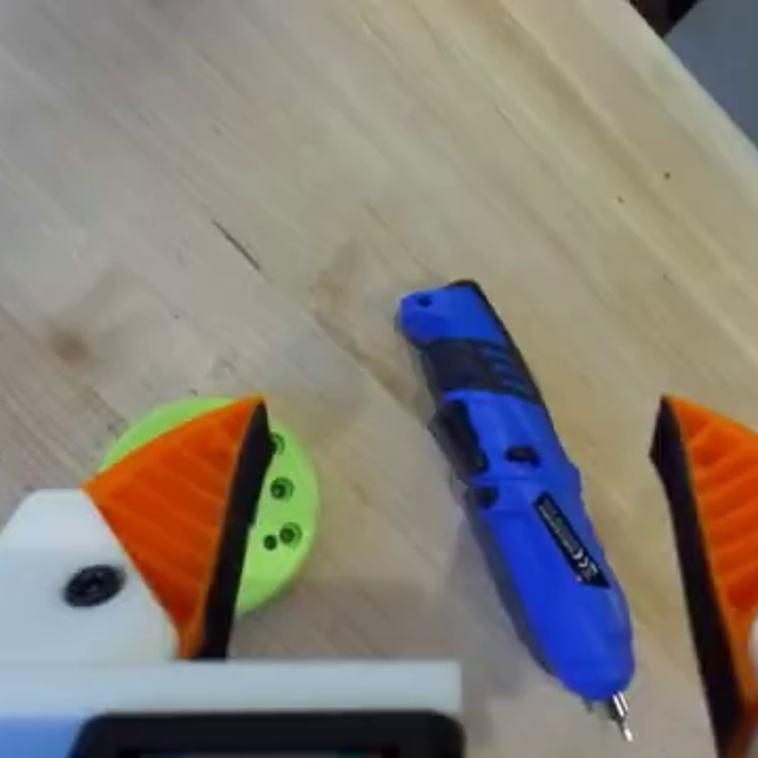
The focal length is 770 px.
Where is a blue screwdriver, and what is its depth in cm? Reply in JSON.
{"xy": [521, 516], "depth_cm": 33.1}
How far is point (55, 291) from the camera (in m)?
0.323
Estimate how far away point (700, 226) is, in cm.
48.7
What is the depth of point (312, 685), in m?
0.097
